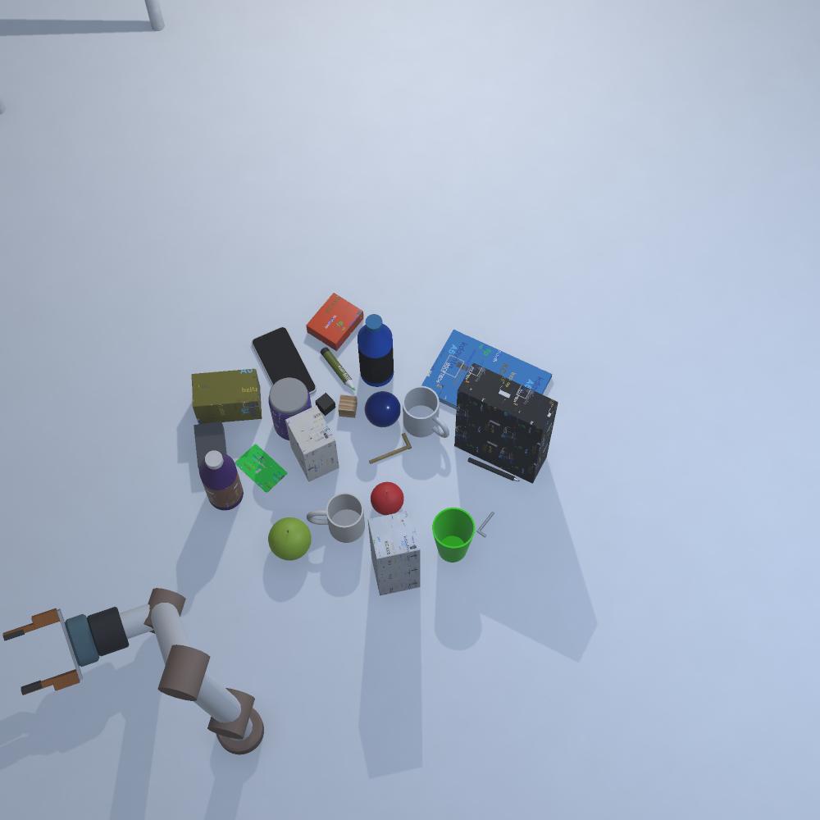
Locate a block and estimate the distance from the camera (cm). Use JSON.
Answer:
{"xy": [325, 403], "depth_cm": 261.7}

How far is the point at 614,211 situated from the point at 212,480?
0.981m

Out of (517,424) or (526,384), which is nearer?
(517,424)

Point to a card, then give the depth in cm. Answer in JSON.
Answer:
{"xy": [261, 468], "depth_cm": 259.1}

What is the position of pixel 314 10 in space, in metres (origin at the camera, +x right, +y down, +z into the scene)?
(-0.205, -0.856, 3.035)

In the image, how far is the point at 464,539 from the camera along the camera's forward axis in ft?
8.247

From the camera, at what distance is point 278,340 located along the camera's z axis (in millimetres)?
2693

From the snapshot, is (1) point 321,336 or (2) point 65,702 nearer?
(2) point 65,702

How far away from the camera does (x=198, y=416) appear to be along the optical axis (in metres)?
2.600

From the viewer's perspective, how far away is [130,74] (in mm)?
2967

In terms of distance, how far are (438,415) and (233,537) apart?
0.430 meters

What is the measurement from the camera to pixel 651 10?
3.029 metres

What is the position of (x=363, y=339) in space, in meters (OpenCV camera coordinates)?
(-0.083, -0.125, 2.526)

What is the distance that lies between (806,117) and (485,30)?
0.691 metres

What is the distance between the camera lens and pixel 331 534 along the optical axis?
8.301 feet

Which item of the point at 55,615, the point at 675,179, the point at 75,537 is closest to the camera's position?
the point at 55,615

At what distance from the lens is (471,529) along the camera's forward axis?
8.041 feet

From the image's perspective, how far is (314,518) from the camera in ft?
8.259

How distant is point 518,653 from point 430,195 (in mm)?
948
